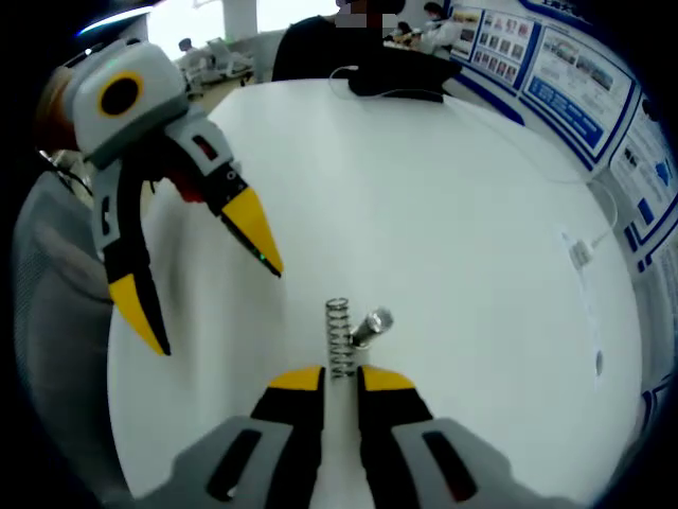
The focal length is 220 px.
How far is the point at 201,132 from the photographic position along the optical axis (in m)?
0.10

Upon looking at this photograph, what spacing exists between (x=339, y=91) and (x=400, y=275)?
41.4 centimetres

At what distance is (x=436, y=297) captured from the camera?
16.1 centimetres

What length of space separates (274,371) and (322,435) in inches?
2.08

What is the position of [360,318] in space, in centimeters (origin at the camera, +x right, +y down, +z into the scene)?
(1.2, 4.0, 15.0)

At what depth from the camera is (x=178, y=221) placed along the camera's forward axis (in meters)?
0.18

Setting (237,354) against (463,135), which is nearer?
(237,354)

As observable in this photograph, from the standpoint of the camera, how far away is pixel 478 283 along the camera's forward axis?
169 millimetres

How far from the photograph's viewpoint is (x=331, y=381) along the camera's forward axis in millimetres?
128

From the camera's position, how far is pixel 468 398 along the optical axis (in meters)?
0.12

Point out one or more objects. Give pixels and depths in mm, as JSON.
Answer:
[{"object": "pin", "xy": [371, 327], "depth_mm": 93}, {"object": "spring", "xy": [339, 337], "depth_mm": 141}]

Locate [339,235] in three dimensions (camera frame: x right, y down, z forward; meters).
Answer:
(-0.003, -0.021, 0.182)

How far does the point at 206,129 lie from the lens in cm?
10.2

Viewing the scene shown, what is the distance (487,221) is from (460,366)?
0.16m

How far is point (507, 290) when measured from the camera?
16.9 centimetres

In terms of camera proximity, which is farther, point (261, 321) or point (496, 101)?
point (496, 101)

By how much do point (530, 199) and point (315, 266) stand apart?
13.29 inches
